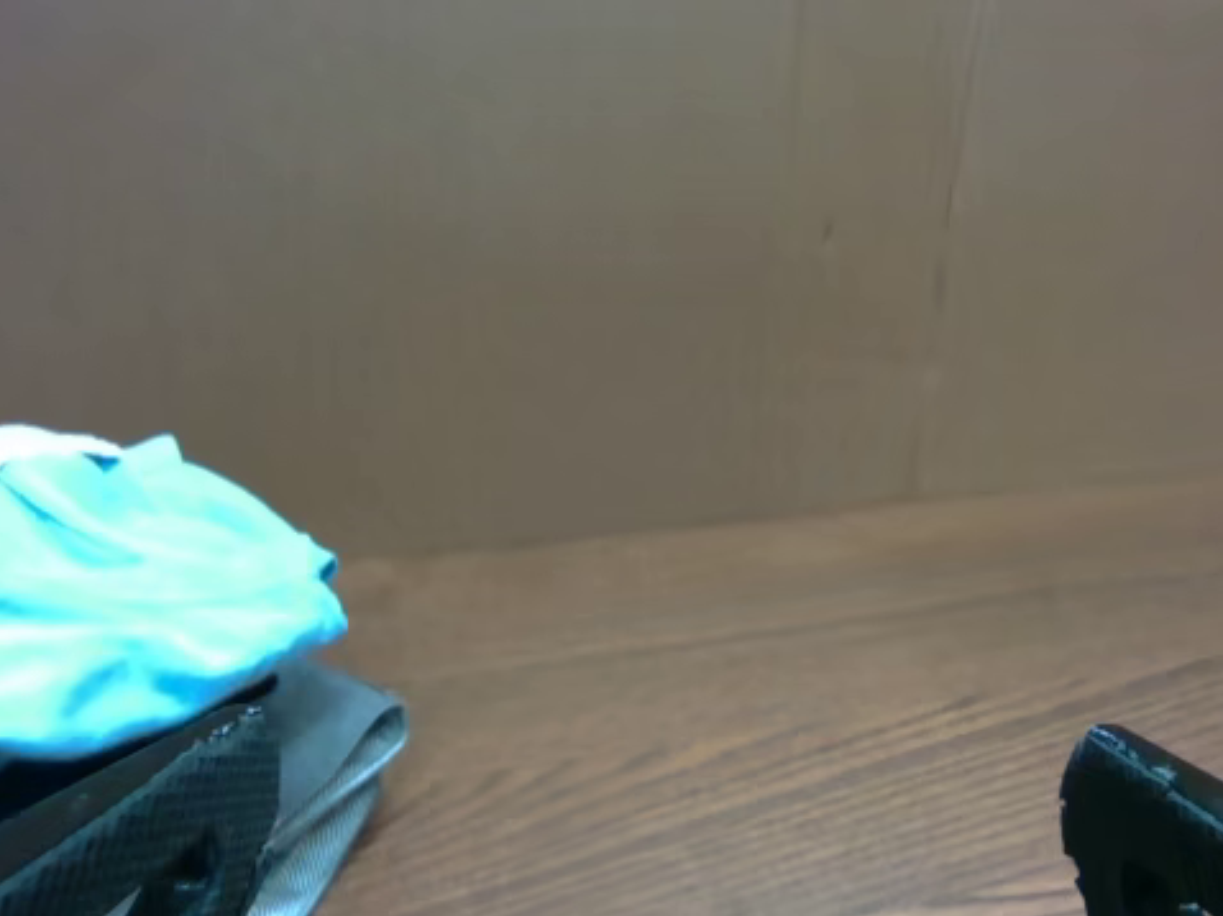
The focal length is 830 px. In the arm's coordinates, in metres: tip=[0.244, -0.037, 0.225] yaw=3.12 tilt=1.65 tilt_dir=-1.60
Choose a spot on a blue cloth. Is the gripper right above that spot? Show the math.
Blue cloth: at (93, 587)
Where the gripper would land: below the image
Gap right in the image: about -0.192 m
Gap up in the image: about 0.162 m
Image right, in the arm's axes = (cos(yaw), sin(yaw)) = (cos(3.12), sin(3.12)) = (-1.000, 0.022)
Image up, in the arm's axes = (-sin(yaw), cos(yaw)) = (-0.022, -1.000)
Move = gap right * image right + gap up * image up = -0.192 * (-1.000, 0.022) + 0.162 * (-0.022, -1.000) = (0.188, -0.166) m
New position = tip + move = (0.244, -0.037) + (0.188, -0.166) = (0.432, -0.203) m
Length of the move = sqrt(0.188^2 + (-0.166)^2) = 0.251 m
Lined up (within 0.02 m)? 0.251 >= 0.02, so no
